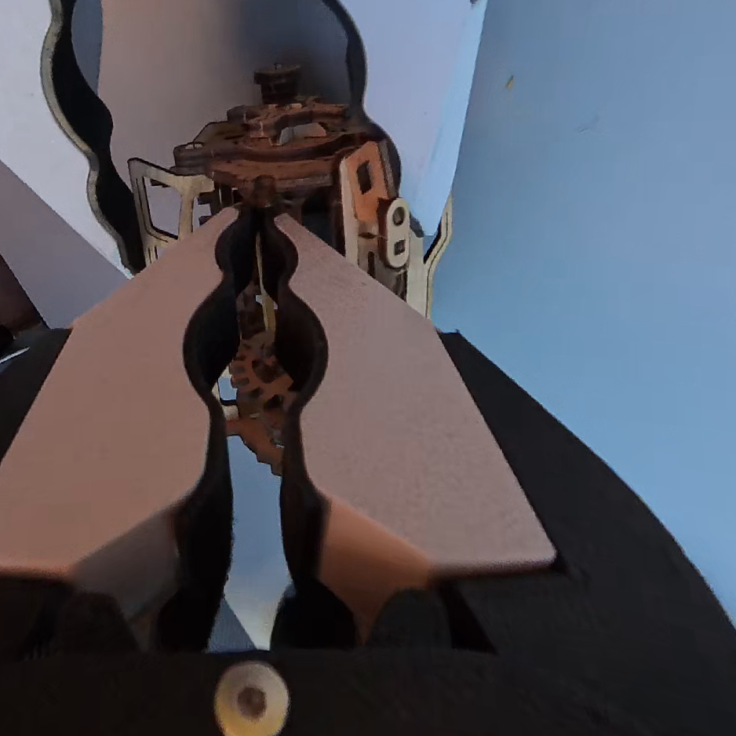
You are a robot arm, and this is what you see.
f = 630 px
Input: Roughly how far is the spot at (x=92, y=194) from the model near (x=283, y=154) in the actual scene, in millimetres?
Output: 41 mm
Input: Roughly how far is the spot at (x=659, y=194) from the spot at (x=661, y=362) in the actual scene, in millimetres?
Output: 55 mm
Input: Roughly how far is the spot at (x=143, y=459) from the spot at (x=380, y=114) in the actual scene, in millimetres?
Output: 74 mm
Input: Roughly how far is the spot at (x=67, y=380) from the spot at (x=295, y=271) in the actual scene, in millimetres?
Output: 42 mm
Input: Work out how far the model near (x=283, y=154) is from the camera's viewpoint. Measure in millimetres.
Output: 129 mm
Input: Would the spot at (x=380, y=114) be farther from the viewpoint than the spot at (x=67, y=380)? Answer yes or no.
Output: yes
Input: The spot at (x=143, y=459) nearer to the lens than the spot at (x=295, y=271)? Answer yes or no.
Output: yes
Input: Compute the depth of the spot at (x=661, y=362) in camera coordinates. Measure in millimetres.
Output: 217 mm
